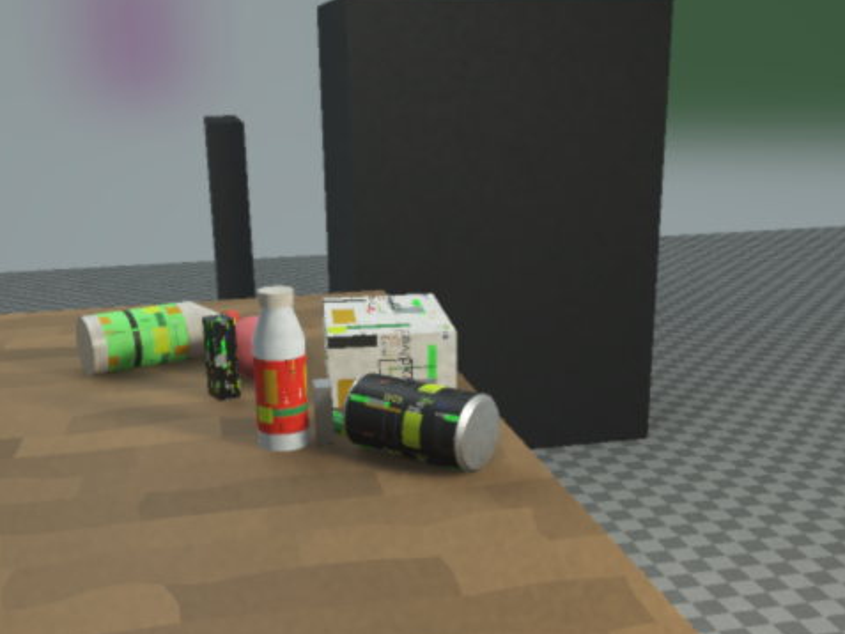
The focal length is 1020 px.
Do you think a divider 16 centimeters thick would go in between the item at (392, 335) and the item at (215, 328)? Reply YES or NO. NO
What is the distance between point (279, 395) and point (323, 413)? about 4 centimeters
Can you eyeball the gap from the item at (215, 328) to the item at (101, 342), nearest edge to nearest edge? about 11 centimeters
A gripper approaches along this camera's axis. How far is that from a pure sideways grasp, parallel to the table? about 14 deg
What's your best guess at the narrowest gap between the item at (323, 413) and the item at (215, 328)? about 15 centimeters
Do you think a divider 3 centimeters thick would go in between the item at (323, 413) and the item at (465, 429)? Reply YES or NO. NO
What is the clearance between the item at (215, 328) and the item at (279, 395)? about 12 centimeters
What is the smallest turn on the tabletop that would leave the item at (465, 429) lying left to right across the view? about 35 deg
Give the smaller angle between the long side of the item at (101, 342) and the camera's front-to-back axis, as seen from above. about 56 deg
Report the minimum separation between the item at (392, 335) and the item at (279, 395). about 8 centimeters
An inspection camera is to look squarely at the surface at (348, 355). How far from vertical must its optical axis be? about 90 deg
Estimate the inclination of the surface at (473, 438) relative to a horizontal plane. about 90 deg
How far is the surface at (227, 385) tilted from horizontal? about 89 deg
